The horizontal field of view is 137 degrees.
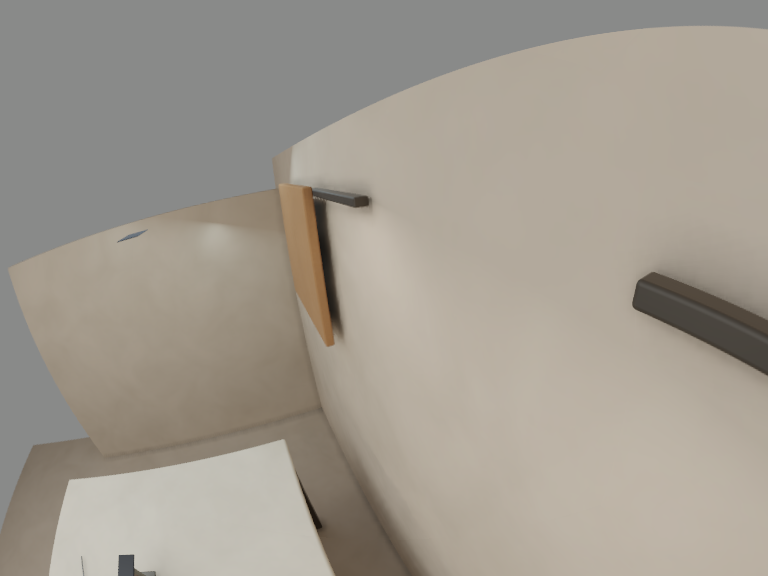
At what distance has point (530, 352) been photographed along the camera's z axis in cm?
29.1

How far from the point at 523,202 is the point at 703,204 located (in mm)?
158

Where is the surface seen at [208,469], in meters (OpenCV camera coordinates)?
(-0.741, 0.766, 1.063)

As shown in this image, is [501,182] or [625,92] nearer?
[625,92]

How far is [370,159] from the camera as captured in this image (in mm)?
529

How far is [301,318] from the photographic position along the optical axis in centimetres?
211.4

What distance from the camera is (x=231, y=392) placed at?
6.772ft

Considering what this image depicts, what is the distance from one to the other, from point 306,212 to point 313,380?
1.775m

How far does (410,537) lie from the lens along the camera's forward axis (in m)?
0.941

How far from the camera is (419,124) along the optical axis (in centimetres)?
37.0

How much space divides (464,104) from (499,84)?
55 mm

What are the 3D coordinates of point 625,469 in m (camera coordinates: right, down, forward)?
(0.209, 0.157, 0.190)

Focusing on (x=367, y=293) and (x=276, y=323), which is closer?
(x=367, y=293)

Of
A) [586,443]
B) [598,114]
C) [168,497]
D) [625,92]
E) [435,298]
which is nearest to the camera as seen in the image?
[625,92]

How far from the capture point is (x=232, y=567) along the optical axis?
67.8 cm

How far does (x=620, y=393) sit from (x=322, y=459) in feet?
7.056

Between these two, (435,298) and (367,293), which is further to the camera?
(367,293)

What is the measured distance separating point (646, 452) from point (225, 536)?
1.227 m

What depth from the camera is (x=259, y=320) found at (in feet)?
6.558

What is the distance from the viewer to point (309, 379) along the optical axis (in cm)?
231.1

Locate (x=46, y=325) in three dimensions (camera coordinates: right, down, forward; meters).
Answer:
(-2.273, 0.253, 1.286)

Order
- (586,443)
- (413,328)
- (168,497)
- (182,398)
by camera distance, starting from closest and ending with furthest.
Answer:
(586,443)
(413,328)
(168,497)
(182,398)

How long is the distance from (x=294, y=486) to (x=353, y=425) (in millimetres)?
385
